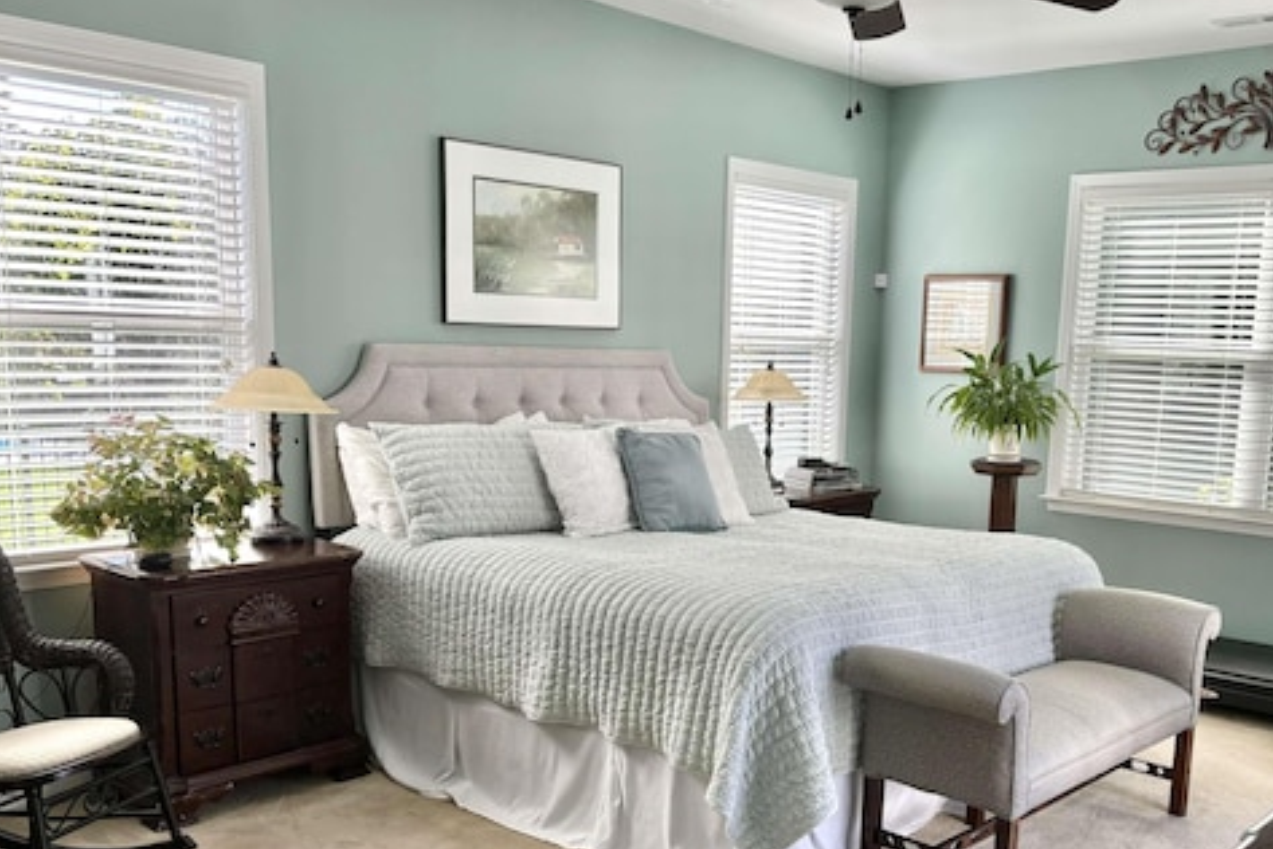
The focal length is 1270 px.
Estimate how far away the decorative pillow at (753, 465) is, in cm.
520.3
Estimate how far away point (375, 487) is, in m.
4.484
